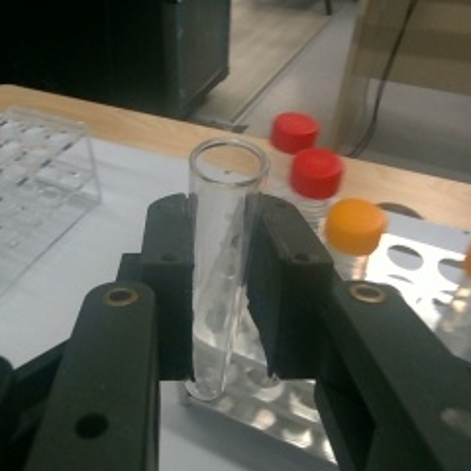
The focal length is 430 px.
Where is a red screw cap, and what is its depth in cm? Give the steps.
Pixel: (293, 136)
Opposite edges: (271, 132), (316, 132)
Size in the image = 316 - 271 = 45 px
Actual size: about 2.0 cm
Depth = focal length * actual size / size in the image = 430 * 2.0 / 45 = 19.1 cm
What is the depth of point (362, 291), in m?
0.08
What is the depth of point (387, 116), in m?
1.87
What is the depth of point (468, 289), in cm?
14.6
